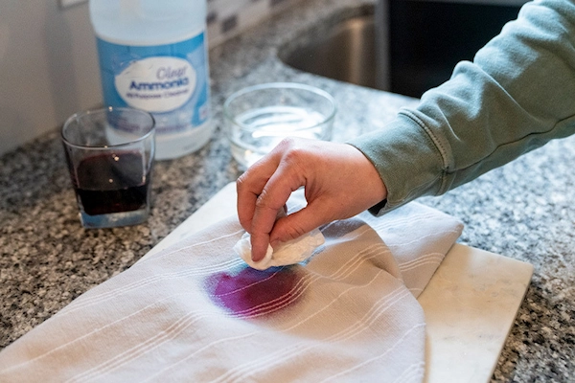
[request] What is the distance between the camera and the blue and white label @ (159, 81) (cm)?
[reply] ~89.6 centimetres
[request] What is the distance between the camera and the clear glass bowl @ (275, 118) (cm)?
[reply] ~103.3 centimetres
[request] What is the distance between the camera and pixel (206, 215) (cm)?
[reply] ~86.0 centimetres
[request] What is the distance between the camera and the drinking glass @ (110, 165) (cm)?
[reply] ~83.2 centimetres
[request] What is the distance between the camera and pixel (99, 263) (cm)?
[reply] ~81.1 centimetres
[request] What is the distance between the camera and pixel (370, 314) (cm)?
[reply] ~72.4 centimetres
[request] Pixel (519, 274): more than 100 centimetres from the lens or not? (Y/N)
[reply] N
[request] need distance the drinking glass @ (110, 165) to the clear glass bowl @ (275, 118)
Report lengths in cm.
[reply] ~25.0 centimetres
